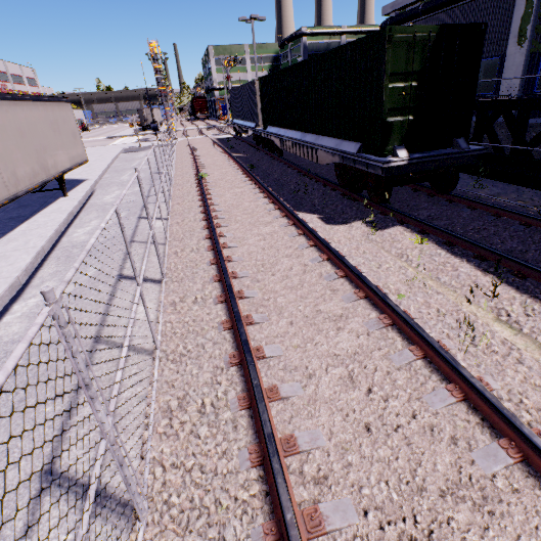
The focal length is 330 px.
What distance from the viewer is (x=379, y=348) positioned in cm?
410

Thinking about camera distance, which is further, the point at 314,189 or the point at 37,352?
the point at 314,189

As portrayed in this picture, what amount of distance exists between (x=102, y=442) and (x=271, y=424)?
4.67 feet

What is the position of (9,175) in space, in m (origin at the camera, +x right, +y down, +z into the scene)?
(-7.44, -2.75, 9.40)

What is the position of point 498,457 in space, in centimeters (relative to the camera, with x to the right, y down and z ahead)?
(191, 156, 280)

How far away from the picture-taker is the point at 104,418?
2296 mm

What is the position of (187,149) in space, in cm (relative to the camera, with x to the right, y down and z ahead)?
(-625, -921, 2443)

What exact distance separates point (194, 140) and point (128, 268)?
26.5 m

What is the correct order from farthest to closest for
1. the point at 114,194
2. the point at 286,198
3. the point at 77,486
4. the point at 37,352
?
1. the point at 114,194
2. the point at 286,198
3. the point at 37,352
4. the point at 77,486

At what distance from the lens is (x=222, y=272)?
6077 mm

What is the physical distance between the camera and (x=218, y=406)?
3.57 meters

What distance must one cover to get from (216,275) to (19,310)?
409 cm

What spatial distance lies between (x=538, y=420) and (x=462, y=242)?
3.90 m

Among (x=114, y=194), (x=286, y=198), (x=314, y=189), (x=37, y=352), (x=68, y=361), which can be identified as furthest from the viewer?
(x=114, y=194)

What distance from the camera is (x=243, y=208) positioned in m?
9.89

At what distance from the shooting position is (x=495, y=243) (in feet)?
20.7

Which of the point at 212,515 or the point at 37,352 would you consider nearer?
the point at 212,515

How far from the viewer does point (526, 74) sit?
42.0 ft

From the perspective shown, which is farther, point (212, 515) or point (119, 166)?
point (119, 166)

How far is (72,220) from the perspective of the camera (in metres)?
12.0

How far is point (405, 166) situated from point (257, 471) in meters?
7.06

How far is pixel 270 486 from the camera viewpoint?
2.77 m

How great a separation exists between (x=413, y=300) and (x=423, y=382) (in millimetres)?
1665
